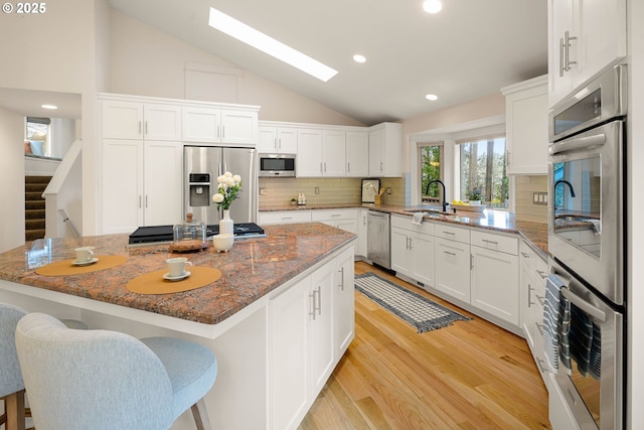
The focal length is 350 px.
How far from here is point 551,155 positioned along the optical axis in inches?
59.0

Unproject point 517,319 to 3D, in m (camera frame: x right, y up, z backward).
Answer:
(1.55, -0.83, -2.73)

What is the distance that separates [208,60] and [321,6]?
8.53 feet

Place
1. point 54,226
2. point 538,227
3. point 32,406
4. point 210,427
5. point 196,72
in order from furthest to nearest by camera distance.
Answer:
point 196,72
point 54,226
point 538,227
point 210,427
point 32,406

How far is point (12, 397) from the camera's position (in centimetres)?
123

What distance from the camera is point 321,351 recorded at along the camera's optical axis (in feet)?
6.40

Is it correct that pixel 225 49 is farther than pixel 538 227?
Yes

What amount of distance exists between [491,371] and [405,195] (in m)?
3.38

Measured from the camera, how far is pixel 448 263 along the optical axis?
353 centimetres

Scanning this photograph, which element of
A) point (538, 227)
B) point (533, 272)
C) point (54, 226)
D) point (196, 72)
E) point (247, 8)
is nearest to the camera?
point (533, 272)

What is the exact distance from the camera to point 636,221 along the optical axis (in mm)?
905

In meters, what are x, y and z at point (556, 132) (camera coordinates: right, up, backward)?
(0.97, 0.34, -1.43)

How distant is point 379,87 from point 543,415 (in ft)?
12.8

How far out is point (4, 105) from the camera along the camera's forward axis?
438 centimetres

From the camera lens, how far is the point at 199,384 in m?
1.11

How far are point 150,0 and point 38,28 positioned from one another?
1228 millimetres

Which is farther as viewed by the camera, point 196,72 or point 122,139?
point 196,72

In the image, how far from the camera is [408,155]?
536 cm

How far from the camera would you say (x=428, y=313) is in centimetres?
330

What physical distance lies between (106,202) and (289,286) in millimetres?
3470

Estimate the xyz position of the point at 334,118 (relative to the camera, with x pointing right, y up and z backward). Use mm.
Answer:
(218, 1677, -6004)

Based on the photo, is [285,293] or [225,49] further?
[225,49]

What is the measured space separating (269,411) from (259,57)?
4.54 m
